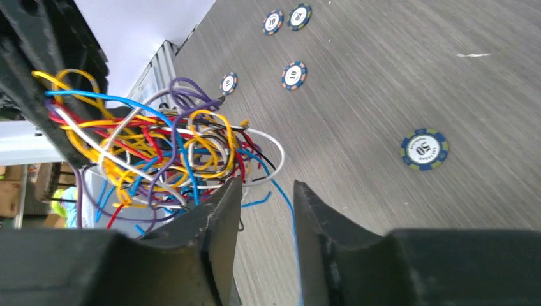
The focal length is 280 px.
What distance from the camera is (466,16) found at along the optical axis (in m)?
0.255

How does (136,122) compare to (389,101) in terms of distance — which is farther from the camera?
(389,101)

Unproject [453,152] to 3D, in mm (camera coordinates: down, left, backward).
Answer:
(-2, -161, -243)

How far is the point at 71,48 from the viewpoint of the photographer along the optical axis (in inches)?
6.82

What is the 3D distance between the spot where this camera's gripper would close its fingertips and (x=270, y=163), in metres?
0.215

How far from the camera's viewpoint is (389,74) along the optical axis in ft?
0.960

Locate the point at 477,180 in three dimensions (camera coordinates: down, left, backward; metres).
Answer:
(0.022, -0.172, -0.228)

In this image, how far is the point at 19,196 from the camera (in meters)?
3.096

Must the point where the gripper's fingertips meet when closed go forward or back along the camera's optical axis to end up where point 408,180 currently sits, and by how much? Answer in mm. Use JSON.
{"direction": "forward", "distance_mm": 113}

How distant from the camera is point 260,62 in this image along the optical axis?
0.428 meters

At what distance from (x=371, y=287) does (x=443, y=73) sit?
277mm

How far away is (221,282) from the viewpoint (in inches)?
3.75

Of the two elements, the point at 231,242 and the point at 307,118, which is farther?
the point at 307,118

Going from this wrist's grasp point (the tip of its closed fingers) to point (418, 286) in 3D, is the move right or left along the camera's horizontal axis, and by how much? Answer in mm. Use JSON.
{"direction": "right", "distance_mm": 20}

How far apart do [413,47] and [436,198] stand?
0.504 ft

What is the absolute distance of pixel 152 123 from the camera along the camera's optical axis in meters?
0.146

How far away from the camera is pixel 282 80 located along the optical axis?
1.276ft

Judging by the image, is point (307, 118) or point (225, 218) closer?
point (225, 218)

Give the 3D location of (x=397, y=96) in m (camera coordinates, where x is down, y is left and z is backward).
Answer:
(-0.059, -0.129, -0.283)

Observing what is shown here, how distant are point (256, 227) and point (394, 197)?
0.606ft

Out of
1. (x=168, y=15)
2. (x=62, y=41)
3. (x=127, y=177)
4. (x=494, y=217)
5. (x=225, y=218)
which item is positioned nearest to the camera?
(x=225, y=218)

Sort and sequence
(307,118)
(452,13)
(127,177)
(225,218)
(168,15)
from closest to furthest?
(225,218) < (127,177) < (452,13) < (307,118) < (168,15)

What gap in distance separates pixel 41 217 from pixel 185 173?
161.31 inches

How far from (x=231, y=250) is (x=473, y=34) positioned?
11.11 inches

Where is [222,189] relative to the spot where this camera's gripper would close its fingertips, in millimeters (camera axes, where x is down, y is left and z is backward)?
(-1, 20, 23)

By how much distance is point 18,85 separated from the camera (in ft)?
0.453

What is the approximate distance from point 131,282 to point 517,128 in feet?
0.926
